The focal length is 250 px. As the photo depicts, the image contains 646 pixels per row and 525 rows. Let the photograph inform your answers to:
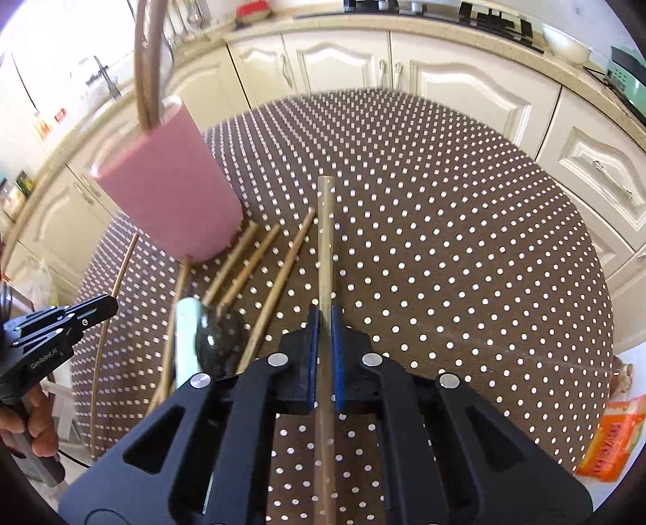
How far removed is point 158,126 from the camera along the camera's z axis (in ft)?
0.338

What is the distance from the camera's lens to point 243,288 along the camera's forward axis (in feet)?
0.543

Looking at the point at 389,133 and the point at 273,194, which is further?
the point at 389,133

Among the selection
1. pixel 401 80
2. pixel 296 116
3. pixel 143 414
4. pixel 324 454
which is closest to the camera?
pixel 324 454

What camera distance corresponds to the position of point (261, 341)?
14.5 centimetres

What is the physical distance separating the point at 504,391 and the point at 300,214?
0.624 ft

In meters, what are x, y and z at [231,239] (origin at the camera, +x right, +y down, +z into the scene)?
(-0.074, -0.009, 0.190)

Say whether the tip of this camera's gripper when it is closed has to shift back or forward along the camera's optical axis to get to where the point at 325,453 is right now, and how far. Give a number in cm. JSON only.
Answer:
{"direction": "back", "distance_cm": 3.2}

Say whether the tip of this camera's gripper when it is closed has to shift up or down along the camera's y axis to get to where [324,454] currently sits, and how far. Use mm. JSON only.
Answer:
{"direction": "down", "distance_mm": 69}

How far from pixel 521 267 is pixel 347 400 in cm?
15.6

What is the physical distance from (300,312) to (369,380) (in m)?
0.084

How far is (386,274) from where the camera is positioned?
0.155 metres

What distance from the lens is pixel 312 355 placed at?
81 millimetres

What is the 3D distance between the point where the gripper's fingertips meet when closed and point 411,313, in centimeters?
5.2

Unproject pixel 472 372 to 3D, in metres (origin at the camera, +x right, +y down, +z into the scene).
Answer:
(0.085, 0.070, 0.113)

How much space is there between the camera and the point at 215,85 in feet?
2.852

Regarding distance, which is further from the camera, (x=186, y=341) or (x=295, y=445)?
(x=186, y=341)

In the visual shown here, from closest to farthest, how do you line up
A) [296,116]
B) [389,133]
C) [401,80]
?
[389,133] < [296,116] < [401,80]

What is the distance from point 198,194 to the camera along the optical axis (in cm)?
14.9

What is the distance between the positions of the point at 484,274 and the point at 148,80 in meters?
0.229

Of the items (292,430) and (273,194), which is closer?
(292,430)

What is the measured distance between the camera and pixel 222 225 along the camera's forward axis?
0.178 meters

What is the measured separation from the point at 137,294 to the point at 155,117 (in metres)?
0.159

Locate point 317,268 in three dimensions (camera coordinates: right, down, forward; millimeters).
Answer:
(-5, 12, 166)

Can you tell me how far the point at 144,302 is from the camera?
0.571ft

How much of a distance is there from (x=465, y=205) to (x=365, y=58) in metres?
0.581

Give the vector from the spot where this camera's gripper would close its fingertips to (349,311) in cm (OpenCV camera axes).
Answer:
(1.4, 0.0, 1.8)
